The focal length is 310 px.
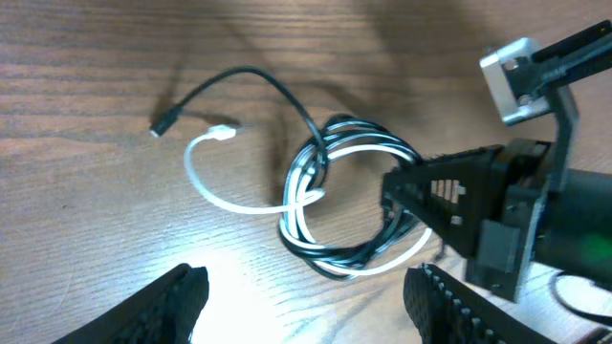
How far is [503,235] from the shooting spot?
6.04 inches

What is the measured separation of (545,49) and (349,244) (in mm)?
214

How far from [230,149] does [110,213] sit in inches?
3.89

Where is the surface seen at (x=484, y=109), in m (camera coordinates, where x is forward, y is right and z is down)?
(0.368, 0.210, -0.075)

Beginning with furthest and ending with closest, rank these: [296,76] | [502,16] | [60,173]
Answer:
[502,16], [296,76], [60,173]

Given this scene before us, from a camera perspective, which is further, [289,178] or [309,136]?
[309,136]

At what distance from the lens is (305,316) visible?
0.937 ft

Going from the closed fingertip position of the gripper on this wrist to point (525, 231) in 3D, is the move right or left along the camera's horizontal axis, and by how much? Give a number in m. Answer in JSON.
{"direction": "right", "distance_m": 0.106}

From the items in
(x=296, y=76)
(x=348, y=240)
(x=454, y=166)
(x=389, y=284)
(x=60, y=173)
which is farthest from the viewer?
(x=389, y=284)

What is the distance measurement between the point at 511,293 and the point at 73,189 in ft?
0.906

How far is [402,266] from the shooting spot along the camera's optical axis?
327 mm

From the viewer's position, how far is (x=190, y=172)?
0.798ft

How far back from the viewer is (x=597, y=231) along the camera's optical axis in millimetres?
145

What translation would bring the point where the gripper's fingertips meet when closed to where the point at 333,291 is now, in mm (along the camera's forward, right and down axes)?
(201, 25, 80)

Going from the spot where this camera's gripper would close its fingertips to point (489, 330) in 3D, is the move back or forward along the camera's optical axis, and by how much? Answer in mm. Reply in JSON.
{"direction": "back", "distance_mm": 35}

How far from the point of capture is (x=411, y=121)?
326 mm

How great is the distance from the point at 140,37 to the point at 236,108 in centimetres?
8.5

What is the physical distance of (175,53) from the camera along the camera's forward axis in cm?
23.7

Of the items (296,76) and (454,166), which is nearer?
(454,166)

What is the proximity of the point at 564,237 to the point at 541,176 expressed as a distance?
0.032m

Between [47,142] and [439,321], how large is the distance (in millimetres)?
253

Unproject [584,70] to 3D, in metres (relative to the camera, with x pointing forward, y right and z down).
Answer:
(0.139, 0.125, -0.046)

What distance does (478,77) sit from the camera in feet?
1.190

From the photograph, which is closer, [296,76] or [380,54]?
[296,76]

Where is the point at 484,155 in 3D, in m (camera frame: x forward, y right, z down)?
(0.189, 0.108, -0.011)

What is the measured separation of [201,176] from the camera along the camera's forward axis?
24.7 centimetres

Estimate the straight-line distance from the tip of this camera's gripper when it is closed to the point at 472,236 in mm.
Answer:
122
